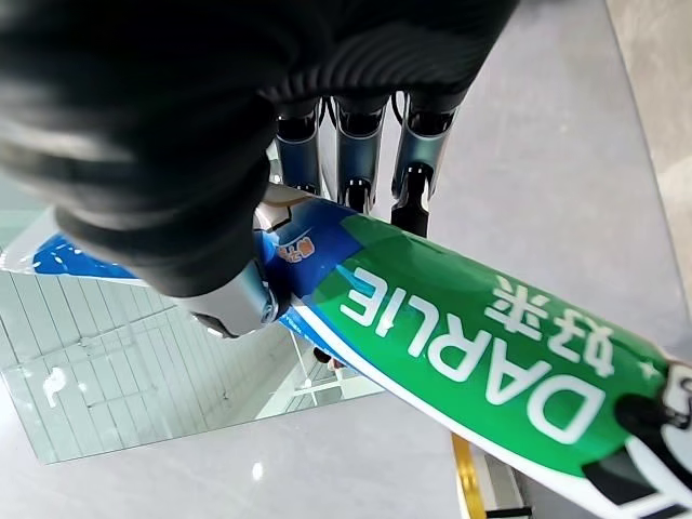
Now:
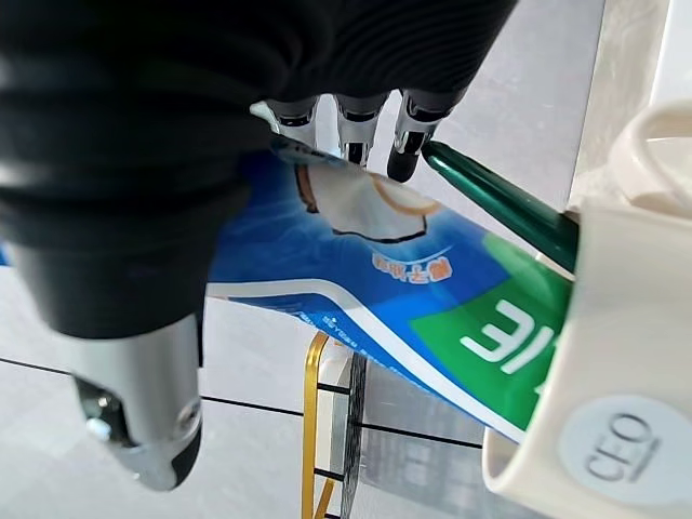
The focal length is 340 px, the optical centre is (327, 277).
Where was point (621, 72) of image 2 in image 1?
[666, 74]
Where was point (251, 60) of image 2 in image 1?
on the gripper
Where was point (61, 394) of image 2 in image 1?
out of view
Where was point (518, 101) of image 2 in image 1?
[559, 133]
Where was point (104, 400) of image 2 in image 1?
moved
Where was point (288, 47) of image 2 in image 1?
on the gripper
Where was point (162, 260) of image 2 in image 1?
on the gripper
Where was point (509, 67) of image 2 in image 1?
[536, 107]
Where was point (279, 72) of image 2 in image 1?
on the gripper
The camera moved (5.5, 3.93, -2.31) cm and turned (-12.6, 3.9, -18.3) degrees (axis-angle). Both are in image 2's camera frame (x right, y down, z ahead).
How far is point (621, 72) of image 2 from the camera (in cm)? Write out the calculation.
In image 1: (666, 74)
Lens distortion: too large to triangulate
Depth ≈ 26.4 cm
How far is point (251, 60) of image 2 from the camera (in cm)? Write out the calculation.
In image 1: it moves with the camera, so can't triangulate
Depth ≈ 5.7 cm
